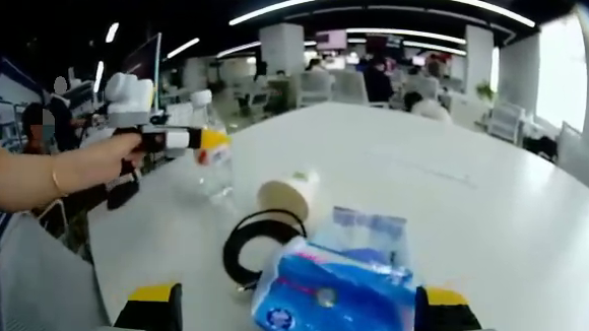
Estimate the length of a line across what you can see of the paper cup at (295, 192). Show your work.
True size ≈ 6.7 cm
Edge pixels: (264, 184), (314, 197)
Size in the image = √((314 − 264)² + (197 − 184)²) = 52 px
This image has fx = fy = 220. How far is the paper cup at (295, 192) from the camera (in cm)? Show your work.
Distance from the camera = focal length × true size ÷ size in the image = 220 × 6.7 ÷ 52 = 28.3 cm
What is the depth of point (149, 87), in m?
0.21
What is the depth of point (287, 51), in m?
4.79
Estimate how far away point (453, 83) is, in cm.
361.5
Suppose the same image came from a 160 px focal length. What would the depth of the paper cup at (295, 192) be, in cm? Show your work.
Distance from the camera = focal length × true size ÷ size in the image = 160 × 6.7 ÷ 52 = 20.6 cm
